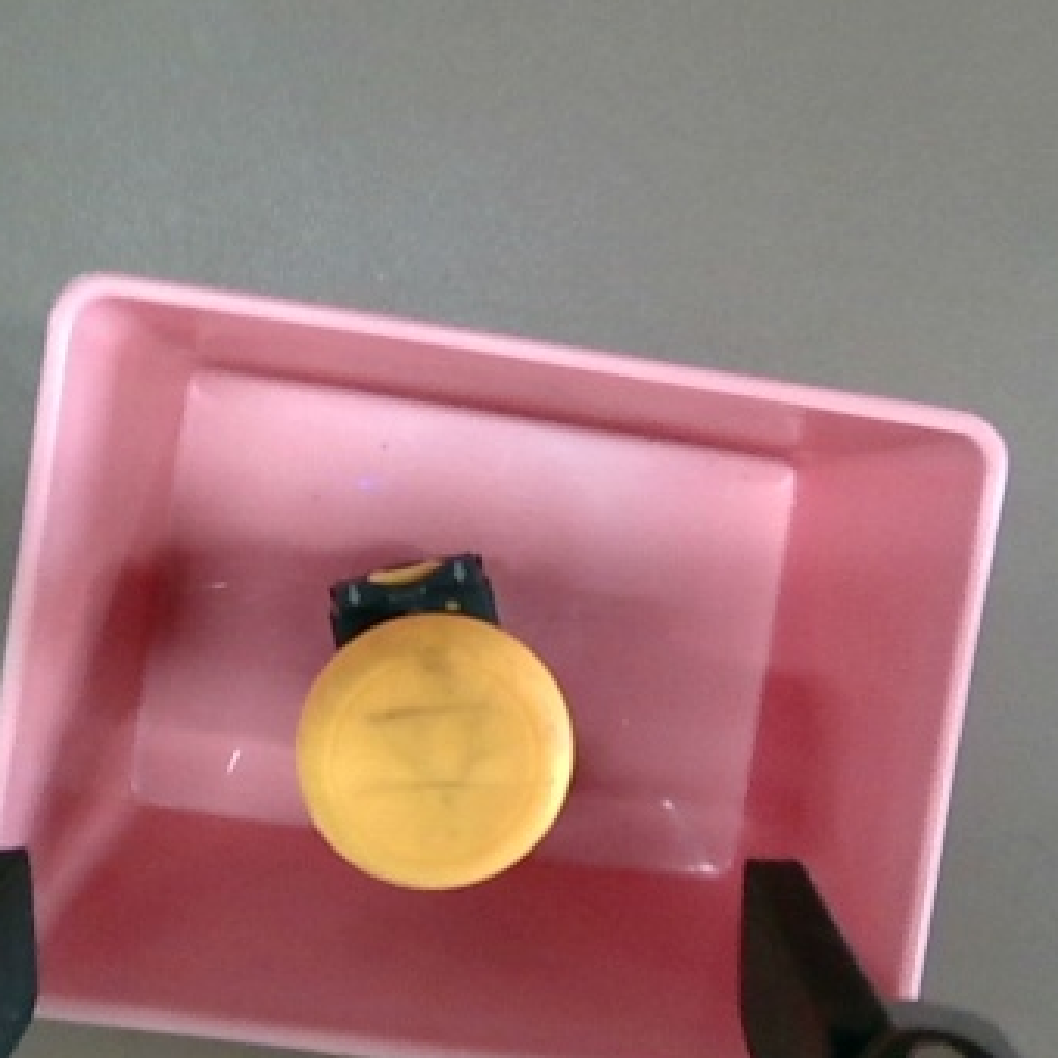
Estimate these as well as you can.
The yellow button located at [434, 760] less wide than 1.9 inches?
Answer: Yep
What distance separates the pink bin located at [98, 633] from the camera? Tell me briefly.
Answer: Close to 8 inches.
